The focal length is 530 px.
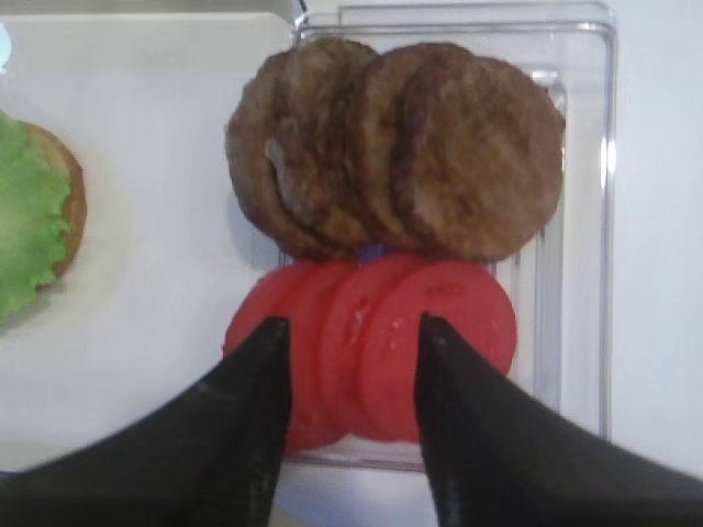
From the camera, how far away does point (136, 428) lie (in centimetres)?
7.2

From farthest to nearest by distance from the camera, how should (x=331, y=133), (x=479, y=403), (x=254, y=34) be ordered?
(x=254, y=34)
(x=331, y=133)
(x=479, y=403)

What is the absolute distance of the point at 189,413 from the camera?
0.076 meters

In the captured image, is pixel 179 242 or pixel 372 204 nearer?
pixel 372 204

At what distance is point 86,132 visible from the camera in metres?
0.290

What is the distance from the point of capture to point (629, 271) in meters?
0.254

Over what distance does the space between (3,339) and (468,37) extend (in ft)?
0.946

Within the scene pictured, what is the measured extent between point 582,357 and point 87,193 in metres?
0.264

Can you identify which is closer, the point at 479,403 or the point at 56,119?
the point at 479,403

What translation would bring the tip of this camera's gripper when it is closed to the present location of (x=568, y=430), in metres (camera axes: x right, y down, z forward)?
(0.029, -0.008, -0.047)

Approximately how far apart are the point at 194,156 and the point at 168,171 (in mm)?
16

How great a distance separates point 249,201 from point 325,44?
6.6 centimetres

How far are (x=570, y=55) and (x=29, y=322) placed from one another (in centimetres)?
30.8

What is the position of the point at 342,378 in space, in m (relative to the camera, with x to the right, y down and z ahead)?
(-0.005, 0.052, 0.214)

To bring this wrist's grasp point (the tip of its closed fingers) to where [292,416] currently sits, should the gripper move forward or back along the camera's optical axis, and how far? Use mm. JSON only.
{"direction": "forward", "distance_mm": 90}

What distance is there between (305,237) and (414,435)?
0.093 metres

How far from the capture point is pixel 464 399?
82mm

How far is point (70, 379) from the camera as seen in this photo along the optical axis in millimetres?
283

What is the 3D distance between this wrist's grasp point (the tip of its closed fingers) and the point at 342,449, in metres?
0.159

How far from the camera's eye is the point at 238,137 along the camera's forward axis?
0.642 feet

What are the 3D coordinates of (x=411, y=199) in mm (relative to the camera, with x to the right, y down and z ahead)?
(22, -18, 203)

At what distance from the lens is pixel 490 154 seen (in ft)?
0.731

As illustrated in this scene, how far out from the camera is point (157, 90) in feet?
0.938

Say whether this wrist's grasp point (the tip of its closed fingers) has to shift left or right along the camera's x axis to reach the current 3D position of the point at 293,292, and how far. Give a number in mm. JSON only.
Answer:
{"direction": "left", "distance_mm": 23}

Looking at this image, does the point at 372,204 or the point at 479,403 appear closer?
the point at 479,403

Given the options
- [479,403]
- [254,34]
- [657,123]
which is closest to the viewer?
[479,403]

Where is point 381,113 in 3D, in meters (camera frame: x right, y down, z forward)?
(0.010, -0.051, 0.204)
